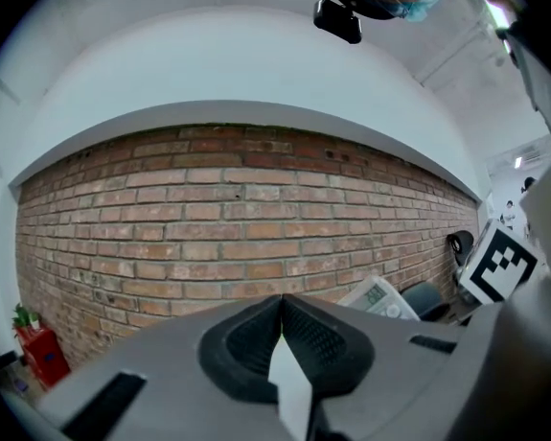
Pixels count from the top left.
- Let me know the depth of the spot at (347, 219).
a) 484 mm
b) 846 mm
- a
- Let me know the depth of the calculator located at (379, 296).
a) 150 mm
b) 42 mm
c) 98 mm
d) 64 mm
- a
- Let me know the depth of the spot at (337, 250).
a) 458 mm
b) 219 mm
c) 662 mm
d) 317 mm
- a
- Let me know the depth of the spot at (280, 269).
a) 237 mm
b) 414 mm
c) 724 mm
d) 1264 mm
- b
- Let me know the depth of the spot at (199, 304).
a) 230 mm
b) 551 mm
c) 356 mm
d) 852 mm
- c
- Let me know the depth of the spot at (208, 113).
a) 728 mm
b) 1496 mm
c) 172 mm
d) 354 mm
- d
